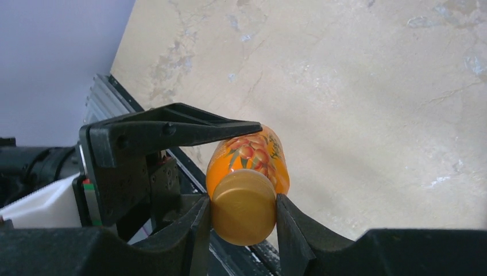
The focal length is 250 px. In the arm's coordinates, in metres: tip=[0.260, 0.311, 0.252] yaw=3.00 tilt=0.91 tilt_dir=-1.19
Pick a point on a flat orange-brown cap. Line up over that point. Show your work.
Flat orange-brown cap: at (243, 207)
Spot straight below the gripper: (243, 202)
Gap right in the image ≈ 0.005 m
Gap up in the image ≈ 0.000 m
Image right, in the arm's axes = (cos(yaw), sin(yaw)) = (cos(3.00), sin(3.00)) = (-0.990, 0.141)
Image up, in the arm's axes = (-sin(yaw), cos(yaw)) = (-0.141, -0.990)
Move = gap right × image right + gap up × image up = 0.005 × (-0.990, 0.141) + 0.000 × (-0.141, -0.990) = (-0.005, 0.001) m
Goal = tip + move = (0.260, 0.311) + (-0.005, 0.001) = (0.255, 0.312) m
Length of the move = √((-0.005)² + 0.001²) = 0.005 m
Lined up before the move (within 0.02 m)? 0.005 < 0.02, so yes
